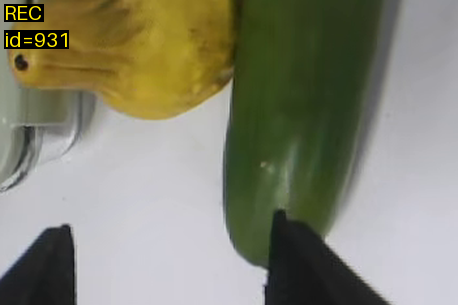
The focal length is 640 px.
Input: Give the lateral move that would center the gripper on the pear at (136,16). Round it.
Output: left by 1 cm
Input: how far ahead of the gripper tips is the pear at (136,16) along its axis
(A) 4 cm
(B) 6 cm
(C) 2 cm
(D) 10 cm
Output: D
